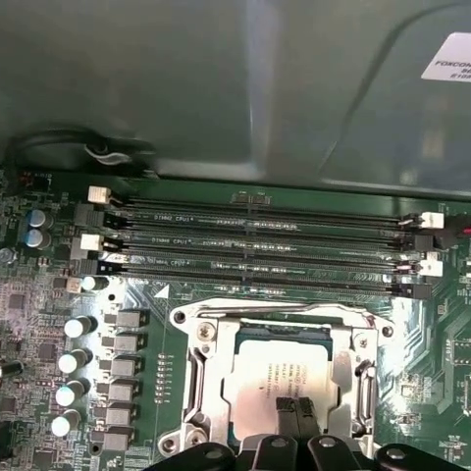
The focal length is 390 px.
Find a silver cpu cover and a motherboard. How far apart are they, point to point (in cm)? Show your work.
Silver cpu cover: at (236, 377), depth ≈ 16.6 cm
Motherboard: at (138, 318), depth ≈ 16.8 cm
Offset across the image ≈ 4.9 cm
Depth offset = 16.8 − 16.6 = 0.2 cm
Total distance = √(offset across the image² + depth offset²) = √(4.9² + 0.2²) = 4.9 cm
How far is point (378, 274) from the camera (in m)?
0.177
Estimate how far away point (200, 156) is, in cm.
16.3
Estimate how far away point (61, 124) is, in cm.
13.6
